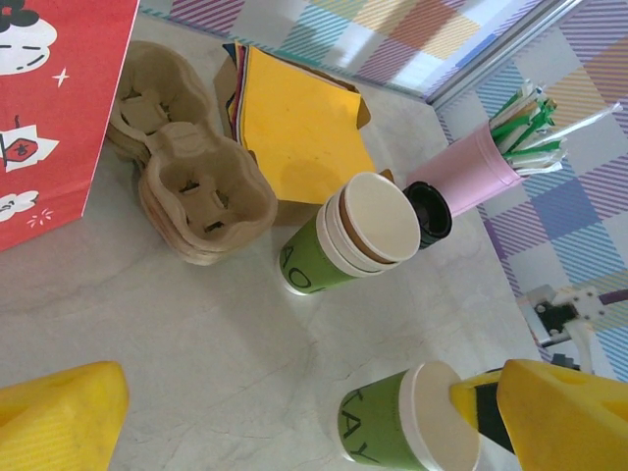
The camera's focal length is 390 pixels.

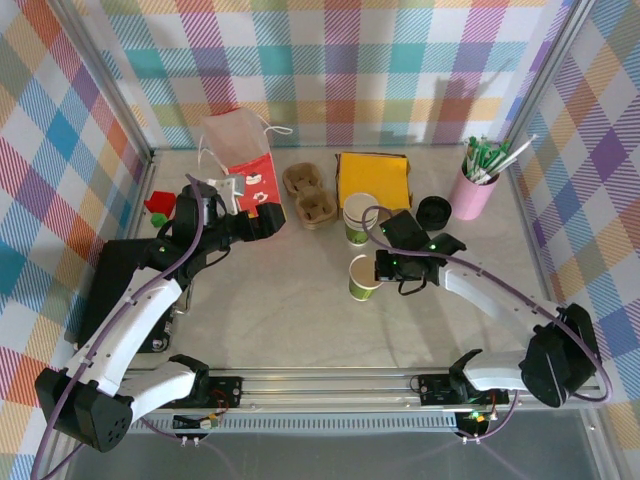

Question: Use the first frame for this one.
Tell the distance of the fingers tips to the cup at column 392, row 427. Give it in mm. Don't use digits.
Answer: two hundred forty-seven millimetres

